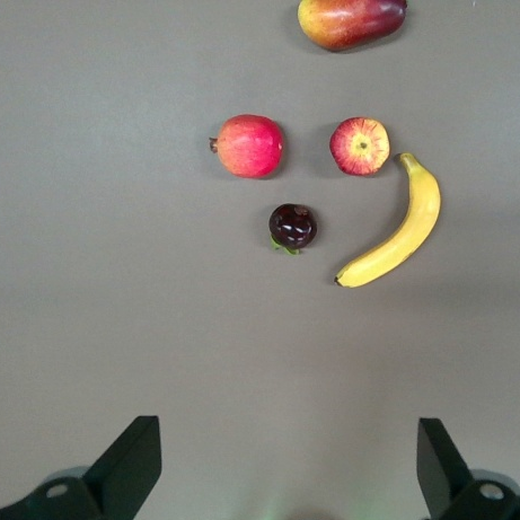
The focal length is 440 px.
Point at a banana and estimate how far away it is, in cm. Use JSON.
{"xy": [414, 230], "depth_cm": 55.4}
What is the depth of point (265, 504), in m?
0.709
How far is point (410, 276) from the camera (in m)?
0.608
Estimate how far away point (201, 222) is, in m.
0.597
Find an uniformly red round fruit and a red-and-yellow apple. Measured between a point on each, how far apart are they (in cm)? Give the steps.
Uniformly red round fruit: at (248, 141), depth: about 50.4 cm
Red-and-yellow apple: at (359, 141), depth: about 50.5 cm
Offset in the image plane: about 12.8 cm
Depth offset = 50.5 - 50.4 = 0.1 cm
Distance = sqrt(offset in the image plane^2 + depth offset^2) = sqrt(12.8^2 + 0.1^2) = 12.8 cm
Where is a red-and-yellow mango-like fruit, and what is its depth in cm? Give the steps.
Location: (338, 25)
Edges: (300, 25), (400, 25)
Span in the image = 400 - 300 = 100 px
Actual span: about 11.6 cm
Depth = focal length * actual span / span in the image = 440 * 11.6 / 100 = 51.0 cm
